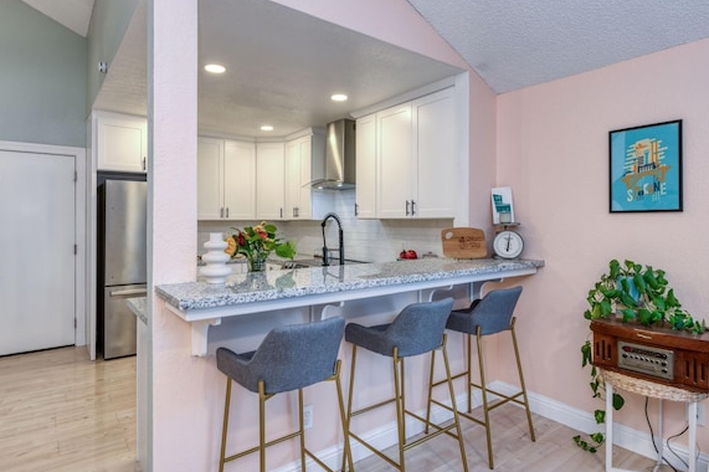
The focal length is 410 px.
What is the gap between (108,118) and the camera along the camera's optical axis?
377 centimetres

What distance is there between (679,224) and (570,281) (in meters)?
0.67

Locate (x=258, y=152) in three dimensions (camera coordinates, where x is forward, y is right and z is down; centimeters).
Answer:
(499, -117, -102)

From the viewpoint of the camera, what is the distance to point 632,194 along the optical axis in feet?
7.79

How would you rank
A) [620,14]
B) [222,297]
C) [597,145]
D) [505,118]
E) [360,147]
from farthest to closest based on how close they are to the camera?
[360,147] → [505,118] → [597,145] → [620,14] → [222,297]

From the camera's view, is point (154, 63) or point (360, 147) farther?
point (360, 147)

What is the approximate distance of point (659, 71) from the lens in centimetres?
227

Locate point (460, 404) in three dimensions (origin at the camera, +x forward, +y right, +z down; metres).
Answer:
(2.88, 0.72, 1.15)

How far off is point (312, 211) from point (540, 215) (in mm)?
2434

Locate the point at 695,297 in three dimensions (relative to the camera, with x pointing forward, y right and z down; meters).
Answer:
(2.19, 1.75, 0.31)

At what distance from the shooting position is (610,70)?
245cm

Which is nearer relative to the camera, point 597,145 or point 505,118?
point 597,145

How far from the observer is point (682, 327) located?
6.71 ft

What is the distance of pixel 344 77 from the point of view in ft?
9.35

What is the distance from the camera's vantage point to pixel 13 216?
387 centimetres

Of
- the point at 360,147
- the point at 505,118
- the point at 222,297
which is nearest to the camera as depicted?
the point at 222,297

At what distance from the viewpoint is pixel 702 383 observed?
1884 millimetres

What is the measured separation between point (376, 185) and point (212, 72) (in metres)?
1.54

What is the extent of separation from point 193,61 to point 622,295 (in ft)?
7.76

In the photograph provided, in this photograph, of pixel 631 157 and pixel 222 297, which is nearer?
pixel 222 297

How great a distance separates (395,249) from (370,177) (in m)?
0.77

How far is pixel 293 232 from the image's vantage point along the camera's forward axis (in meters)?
5.47

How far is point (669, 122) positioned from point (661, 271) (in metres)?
0.79
